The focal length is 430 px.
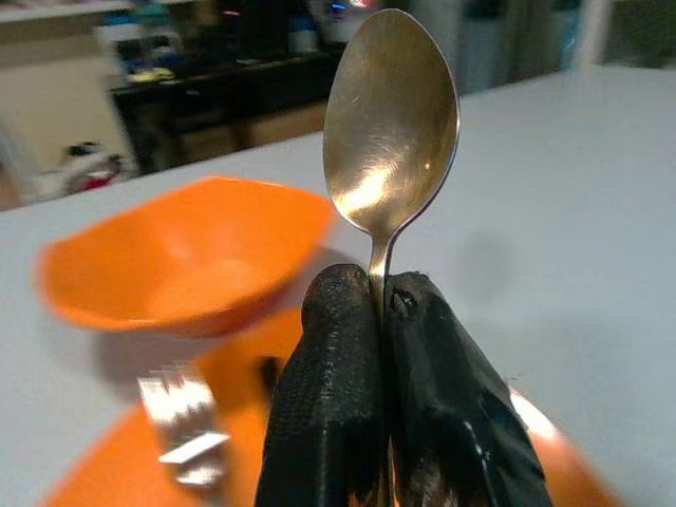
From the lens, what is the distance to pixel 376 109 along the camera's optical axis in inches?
4.80

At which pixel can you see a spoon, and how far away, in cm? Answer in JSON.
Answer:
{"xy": [391, 117], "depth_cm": 11.9}

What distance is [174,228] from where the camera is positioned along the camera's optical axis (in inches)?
13.66

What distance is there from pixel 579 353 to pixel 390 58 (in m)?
0.208

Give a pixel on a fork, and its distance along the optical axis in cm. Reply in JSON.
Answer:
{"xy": [182, 417], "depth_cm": 21.0}

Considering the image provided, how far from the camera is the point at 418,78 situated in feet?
0.375

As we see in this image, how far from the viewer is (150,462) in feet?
0.648

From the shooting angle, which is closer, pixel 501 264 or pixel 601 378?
pixel 601 378

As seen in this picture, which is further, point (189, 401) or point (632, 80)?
point (632, 80)

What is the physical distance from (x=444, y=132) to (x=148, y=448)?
0.193m

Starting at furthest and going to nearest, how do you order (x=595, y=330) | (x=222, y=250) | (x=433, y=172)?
(x=222, y=250) → (x=595, y=330) → (x=433, y=172)

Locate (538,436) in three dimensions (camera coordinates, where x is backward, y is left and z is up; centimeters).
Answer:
(-19.2, -8.8, -8.2)

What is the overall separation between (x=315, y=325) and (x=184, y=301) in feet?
0.866

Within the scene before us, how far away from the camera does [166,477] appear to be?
0.629 ft

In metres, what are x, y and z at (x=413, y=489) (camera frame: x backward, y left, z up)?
(-0.066, -0.011, -0.036)

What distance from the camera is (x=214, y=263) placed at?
34.6 centimetres

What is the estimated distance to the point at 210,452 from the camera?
0.650ft

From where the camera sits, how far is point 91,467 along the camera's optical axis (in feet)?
0.637

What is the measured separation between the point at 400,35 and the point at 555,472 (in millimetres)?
175
